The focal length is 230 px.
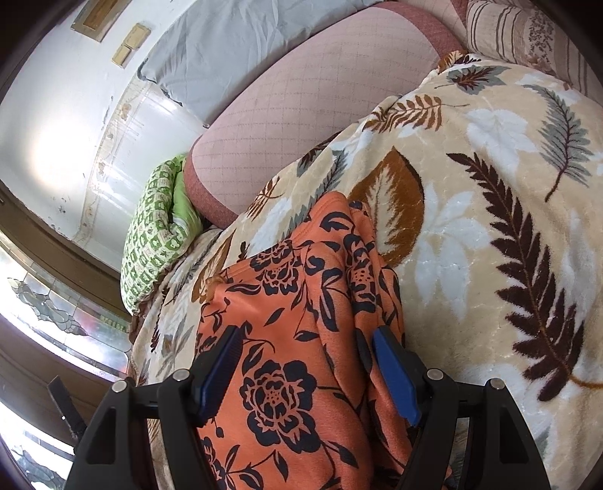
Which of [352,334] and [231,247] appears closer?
[352,334]

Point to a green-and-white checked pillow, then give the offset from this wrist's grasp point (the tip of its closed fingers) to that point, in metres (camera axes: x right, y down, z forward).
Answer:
[154, 234], offset (-0.389, -0.117, 0.369)

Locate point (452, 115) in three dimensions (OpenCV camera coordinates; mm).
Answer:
(174, -179, 191)

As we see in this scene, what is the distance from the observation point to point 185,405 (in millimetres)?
60

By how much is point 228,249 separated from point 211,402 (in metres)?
0.397

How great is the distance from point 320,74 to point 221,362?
0.490 m

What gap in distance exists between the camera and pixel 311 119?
0.392 meters

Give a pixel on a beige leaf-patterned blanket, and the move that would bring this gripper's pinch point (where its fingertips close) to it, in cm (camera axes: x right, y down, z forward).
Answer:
(470,210), offset (13.6, -8.2, 2.4)

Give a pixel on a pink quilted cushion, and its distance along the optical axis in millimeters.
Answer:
(301, 101), 374 millimeters

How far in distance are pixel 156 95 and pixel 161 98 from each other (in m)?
0.023

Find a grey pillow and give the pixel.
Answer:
(234, 49)

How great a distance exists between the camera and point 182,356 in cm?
36.4

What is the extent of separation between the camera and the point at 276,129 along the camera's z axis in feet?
1.352

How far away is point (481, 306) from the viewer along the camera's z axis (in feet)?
0.387

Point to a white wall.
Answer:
(56,132)

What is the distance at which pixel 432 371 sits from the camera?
7.3cm

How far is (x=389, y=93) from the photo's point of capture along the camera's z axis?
339 mm

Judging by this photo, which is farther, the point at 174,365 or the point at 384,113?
the point at 174,365

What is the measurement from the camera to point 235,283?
258 mm

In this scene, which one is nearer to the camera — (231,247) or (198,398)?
(198,398)

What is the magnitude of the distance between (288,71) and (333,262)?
0.451 meters

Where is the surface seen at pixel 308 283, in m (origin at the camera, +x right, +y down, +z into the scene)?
(0.002, 0.013, 0.163)

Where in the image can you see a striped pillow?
(528, 34)
